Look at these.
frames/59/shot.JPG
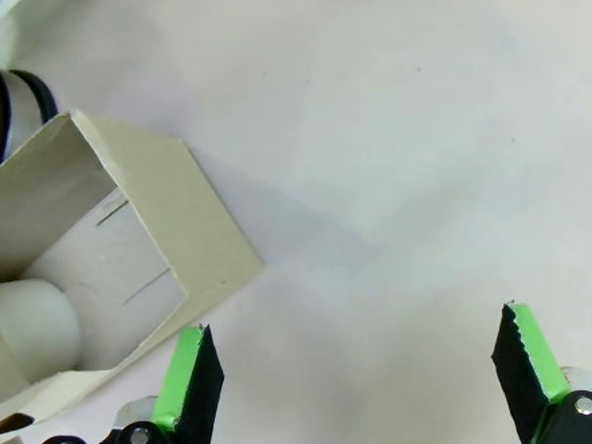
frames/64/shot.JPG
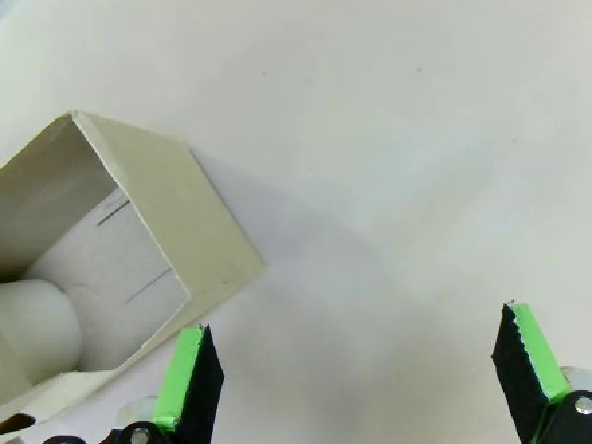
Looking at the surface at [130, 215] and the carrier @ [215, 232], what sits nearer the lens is the carrier @ [215, 232].
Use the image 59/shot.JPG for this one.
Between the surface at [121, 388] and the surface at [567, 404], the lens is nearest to the surface at [567, 404].
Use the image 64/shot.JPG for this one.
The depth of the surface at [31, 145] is seven inches.
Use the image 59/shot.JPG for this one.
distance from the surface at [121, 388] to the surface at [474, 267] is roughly eight inches
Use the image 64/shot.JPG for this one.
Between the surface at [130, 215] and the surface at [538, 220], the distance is nine inches.
